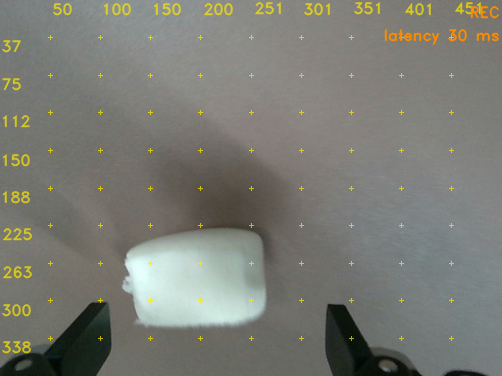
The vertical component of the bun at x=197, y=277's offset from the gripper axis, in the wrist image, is 20 millimeters up.
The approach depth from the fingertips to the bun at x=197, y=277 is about 7 millimeters.
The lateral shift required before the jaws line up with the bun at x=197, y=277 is 10 millimeters to the left.
